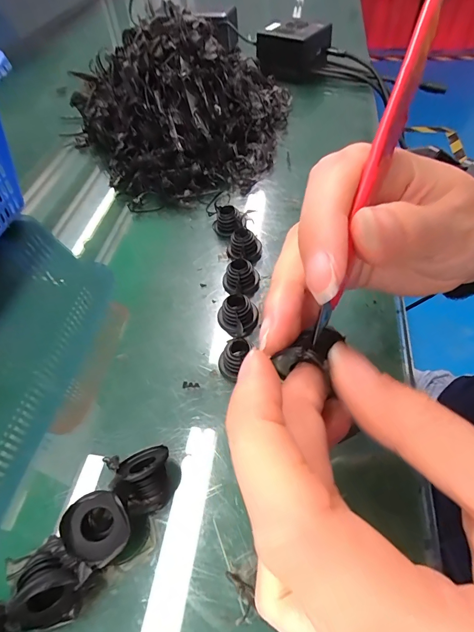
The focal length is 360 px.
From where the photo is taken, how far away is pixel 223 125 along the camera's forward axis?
0.36m

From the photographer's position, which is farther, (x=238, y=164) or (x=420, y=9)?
(x=420, y=9)

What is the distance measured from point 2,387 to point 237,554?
263 millimetres

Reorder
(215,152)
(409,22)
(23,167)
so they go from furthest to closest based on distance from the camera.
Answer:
(409,22), (23,167), (215,152)

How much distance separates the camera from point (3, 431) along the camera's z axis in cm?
31.3

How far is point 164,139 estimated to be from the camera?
0.35 meters

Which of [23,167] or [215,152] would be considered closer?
[215,152]

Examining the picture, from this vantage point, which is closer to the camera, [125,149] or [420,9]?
[125,149]

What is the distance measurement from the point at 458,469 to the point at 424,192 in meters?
0.10

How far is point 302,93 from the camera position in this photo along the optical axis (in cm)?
48.9

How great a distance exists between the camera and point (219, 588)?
0.16m

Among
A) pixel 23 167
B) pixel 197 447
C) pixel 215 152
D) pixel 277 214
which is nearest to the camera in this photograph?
pixel 277 214

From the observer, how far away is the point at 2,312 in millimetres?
335

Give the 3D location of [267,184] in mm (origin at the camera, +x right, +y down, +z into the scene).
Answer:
(29, -128, 349)

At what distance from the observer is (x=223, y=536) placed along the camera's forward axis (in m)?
0.17

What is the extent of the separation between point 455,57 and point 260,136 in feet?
8.56

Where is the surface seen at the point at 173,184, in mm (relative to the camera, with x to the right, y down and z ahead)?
(-59, -121, 329)

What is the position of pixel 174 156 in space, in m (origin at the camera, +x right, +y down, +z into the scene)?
(-0.061, -0.154, 0.346)

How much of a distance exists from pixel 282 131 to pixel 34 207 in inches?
27.87

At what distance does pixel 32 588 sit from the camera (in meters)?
0.15

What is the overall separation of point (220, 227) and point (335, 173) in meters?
0.20

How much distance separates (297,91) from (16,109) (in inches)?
28.22

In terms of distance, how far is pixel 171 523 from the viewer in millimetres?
834
